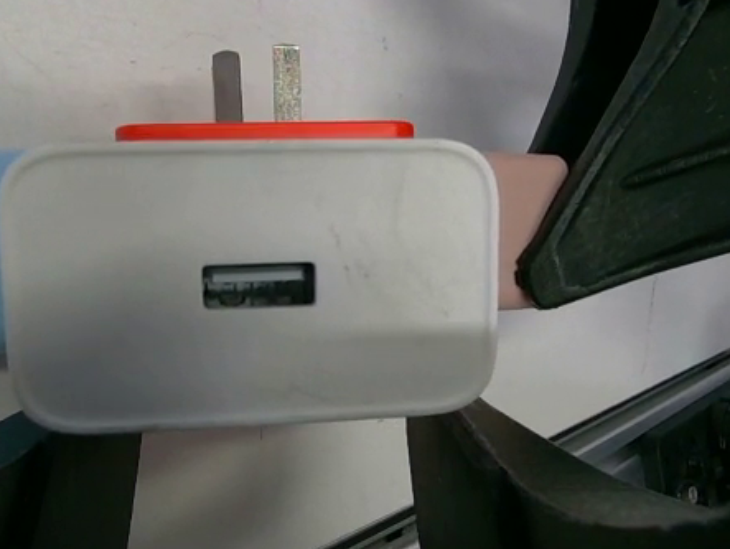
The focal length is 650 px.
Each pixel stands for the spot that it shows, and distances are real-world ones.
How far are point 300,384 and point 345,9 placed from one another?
0.211m

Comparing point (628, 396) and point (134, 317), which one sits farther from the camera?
point (628, 396)

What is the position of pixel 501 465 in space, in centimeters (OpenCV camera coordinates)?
(1.7, 2.4, 8.3)

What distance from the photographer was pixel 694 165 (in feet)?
0.525

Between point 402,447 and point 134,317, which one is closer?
point 134,317

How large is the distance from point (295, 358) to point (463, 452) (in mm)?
29

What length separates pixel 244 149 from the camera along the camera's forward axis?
7.4cm

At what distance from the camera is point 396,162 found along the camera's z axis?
0.260 ft

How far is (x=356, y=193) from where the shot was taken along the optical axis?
7.8 cm

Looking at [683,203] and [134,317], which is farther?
[683,203]

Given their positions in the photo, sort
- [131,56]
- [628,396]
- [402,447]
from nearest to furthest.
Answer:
1. [131,56]
2. [402,447]
3. [628,396]

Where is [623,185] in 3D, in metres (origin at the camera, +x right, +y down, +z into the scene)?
(0.061, -0.021, 0.159)

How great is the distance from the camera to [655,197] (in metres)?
0.160

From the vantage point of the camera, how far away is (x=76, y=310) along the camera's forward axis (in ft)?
0.235

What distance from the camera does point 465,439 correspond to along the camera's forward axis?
9.3cm

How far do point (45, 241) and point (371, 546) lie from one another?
0.187m

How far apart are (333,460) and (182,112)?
12.4 centimetres

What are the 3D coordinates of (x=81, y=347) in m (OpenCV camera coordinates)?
(-0.033, 0.008, 0.072)

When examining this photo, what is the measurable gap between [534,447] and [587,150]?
3.57 inches

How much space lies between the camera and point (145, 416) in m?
0.075

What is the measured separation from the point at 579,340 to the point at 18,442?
1.002 feet

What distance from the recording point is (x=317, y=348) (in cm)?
7.8

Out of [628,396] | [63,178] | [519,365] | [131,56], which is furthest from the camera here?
[628,396]
